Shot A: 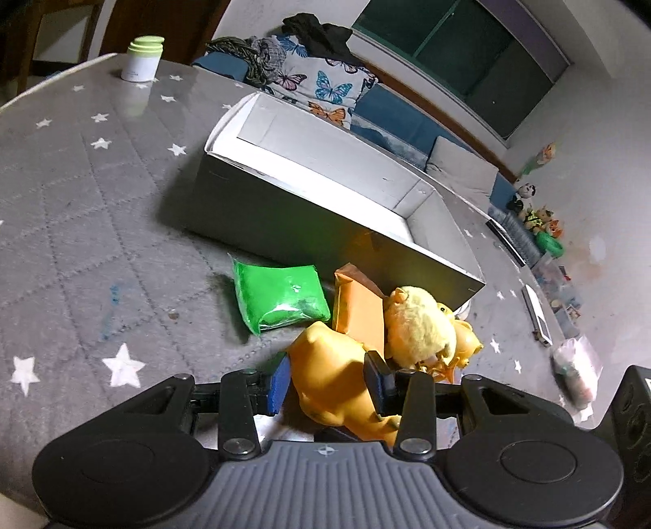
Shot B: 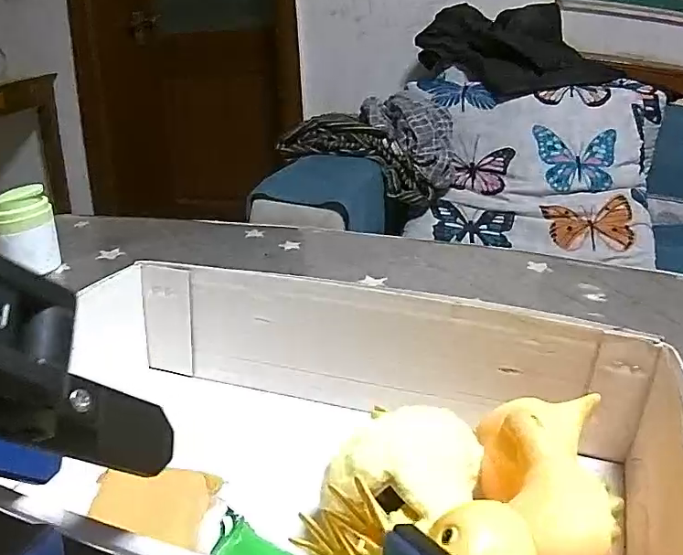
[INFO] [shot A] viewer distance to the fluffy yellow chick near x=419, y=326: 8.6 inches
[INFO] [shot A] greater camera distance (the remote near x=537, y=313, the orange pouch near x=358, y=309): the remote
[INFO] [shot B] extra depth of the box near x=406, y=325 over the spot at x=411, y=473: 4.1 inches
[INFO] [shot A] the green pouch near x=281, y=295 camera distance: 7.8 inches
